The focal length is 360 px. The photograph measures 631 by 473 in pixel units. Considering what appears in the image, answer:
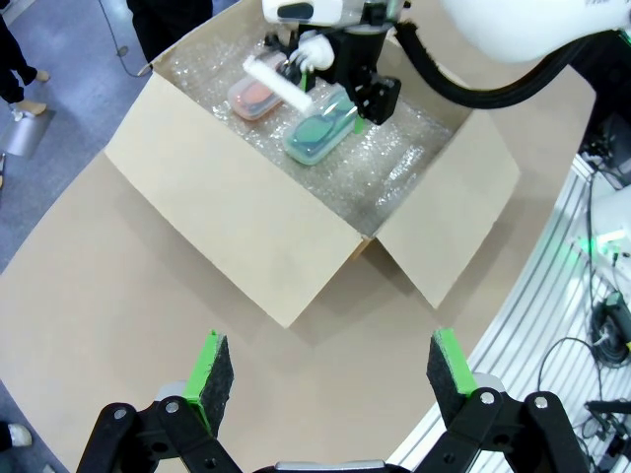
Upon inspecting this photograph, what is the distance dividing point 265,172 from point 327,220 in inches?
3.28

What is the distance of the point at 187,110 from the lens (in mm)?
387

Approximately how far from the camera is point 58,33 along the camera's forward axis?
1.62 meters

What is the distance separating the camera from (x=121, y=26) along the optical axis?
1.62 m

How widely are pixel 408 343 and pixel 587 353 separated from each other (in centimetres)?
50.5

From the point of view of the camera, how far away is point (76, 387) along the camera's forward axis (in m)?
0.38

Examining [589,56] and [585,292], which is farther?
[589,56]

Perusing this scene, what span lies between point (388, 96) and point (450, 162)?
10.3cm

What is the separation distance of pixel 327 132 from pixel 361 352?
0.29 m

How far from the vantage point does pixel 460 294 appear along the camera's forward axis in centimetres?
45.4

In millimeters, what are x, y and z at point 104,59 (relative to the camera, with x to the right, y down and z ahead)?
(-1171, -1011, 1554)

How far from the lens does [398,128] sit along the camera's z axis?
0.50 metres

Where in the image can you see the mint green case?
(315, 138)

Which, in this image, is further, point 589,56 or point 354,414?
point 589,56

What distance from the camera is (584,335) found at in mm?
594

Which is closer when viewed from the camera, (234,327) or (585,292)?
(234,327)

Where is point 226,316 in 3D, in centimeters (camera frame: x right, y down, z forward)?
(-11.0, 9.3, 42.6)

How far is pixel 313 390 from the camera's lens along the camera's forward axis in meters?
0.41
